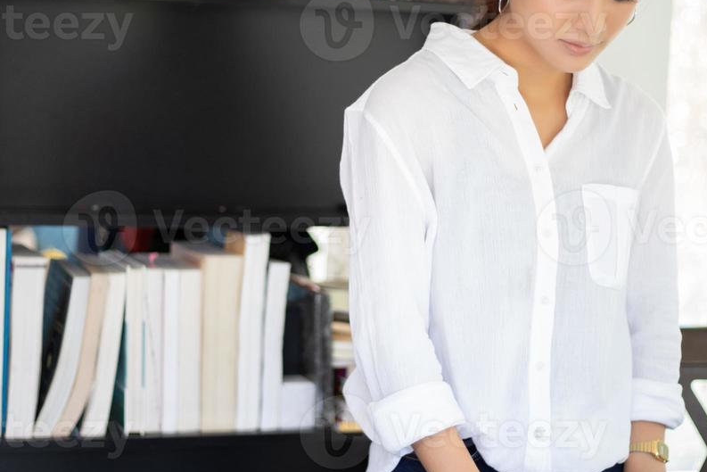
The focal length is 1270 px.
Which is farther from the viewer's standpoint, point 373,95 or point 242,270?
point 242,270

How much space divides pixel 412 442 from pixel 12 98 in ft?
4.71

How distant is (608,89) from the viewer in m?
1.74

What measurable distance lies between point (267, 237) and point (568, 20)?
106cm

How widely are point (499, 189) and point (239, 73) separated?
4.04 feet

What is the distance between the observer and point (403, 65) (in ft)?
5.39

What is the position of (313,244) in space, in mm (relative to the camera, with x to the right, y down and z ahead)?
(-87, 20, 2769)

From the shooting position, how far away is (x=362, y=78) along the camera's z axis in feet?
9.12

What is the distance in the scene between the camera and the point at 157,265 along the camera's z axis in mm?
2523

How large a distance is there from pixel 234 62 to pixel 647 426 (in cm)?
136

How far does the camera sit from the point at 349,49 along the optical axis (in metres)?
2.77

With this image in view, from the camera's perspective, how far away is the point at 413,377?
4.90ft

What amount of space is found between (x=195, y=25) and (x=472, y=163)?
1235 mm

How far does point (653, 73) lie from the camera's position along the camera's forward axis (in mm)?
2830

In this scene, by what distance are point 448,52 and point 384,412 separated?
49 centimetres

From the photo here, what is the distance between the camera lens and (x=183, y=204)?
8.88ft

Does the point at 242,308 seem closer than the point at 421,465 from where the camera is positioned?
No

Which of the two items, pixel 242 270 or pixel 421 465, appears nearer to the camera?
pixel 421 465

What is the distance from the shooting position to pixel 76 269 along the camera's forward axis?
8.06ft

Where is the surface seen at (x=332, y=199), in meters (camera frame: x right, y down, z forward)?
(-0.04, -0.08, 2.78)

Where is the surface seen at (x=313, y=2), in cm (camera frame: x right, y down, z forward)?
(-8, -46, 251)
